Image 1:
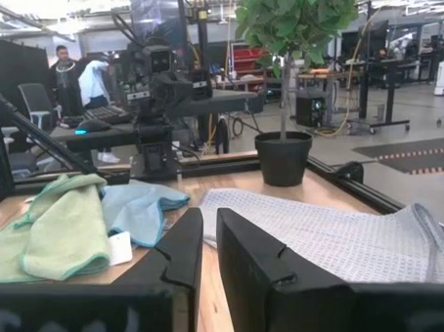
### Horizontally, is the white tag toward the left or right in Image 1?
left

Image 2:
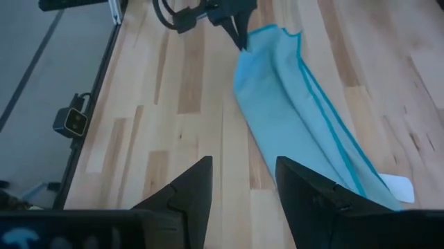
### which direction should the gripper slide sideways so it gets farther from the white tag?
left

